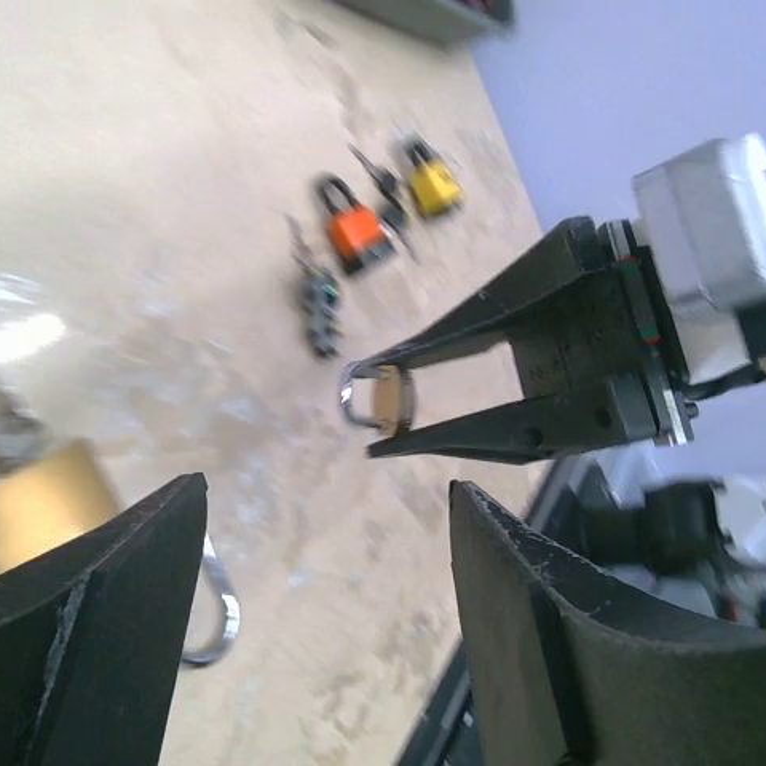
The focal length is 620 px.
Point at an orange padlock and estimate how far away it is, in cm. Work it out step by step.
Position in the image: (361, 243)
Opposite edges: (327, 175), (371, 264)
Span in pixels = √((371 - 327)² + (264 - 175)²) = 99 px
Actual span ≈ 7.4 cm
Depth = focal length × actual span / span in pixels = 620 × 7.4 / 99 = 46.3 cm
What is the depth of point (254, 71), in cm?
41.4
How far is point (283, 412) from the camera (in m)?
0.372
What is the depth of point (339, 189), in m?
0.450
